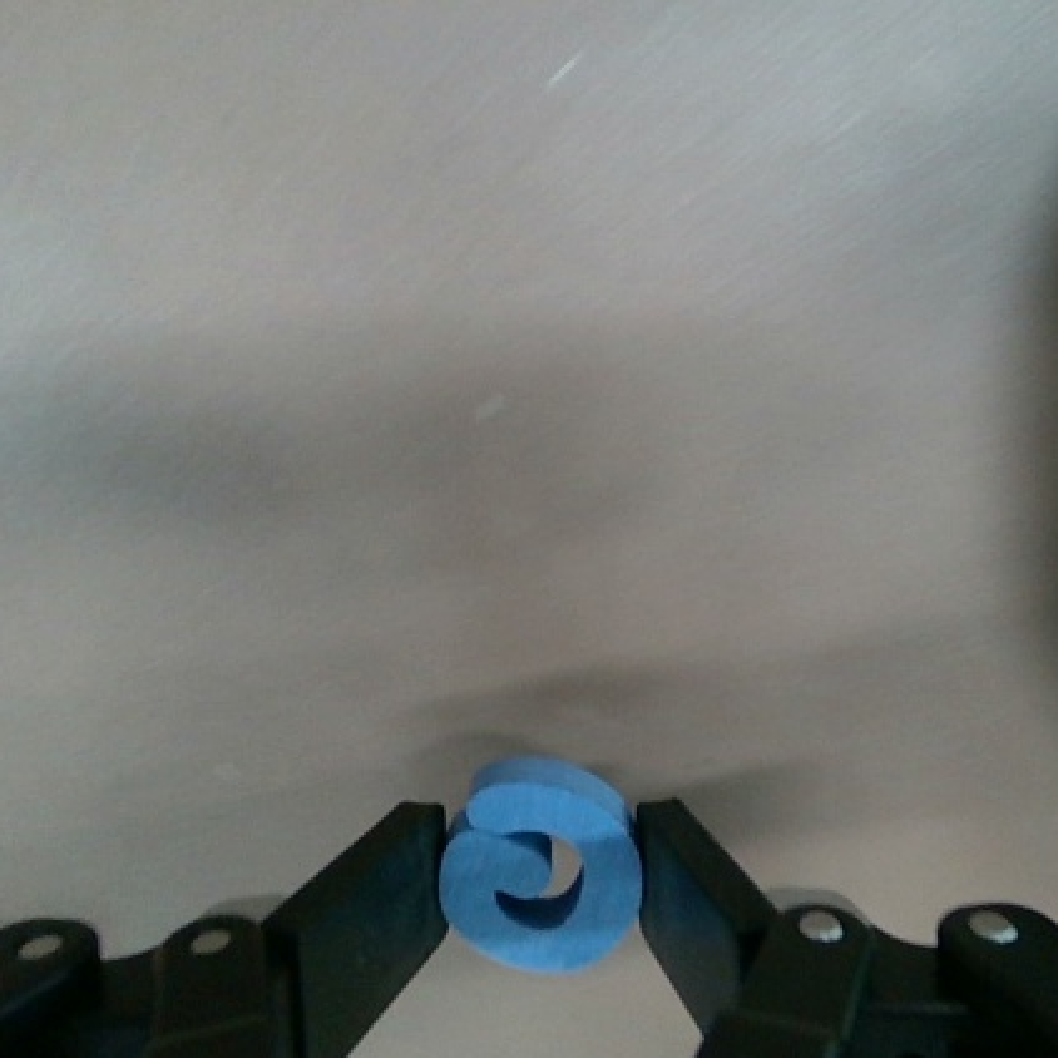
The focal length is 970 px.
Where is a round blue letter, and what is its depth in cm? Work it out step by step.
Position in the image: (542, 863)
Opposite edges: (541, 758), (541, 974)
Apparent size = 974 - 758 = 216 px
Real size ~ 3.2 cm
Depth = focal length * real size / apparent size = 970 * 3.2 / 216 = 14.4 cm
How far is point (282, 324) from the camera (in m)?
0.15
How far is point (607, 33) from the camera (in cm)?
14.4
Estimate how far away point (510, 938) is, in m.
0.14
